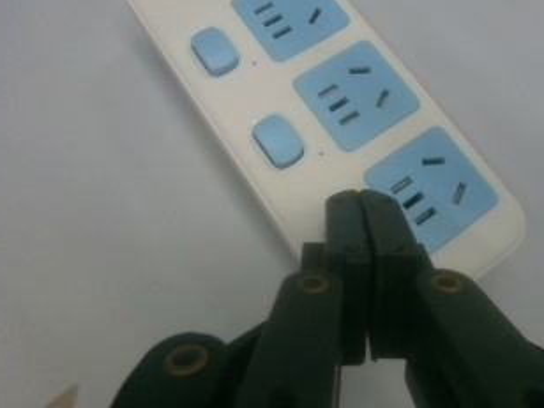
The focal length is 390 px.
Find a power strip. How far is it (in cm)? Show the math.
Location: (325, 122)
Opposite edges: (245, 179), (394, 55)
Size in pixels = √((394 − 245)² + (179 − 55)²) = 194 px
True size ≈ 7.1 cm
Distance = focal length × true size ÷ size in pixels = 390 × 7.1 ÷ 194 = 14.3 cm
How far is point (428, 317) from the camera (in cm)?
6.5
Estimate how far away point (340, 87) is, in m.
0.136
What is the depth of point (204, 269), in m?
0.146
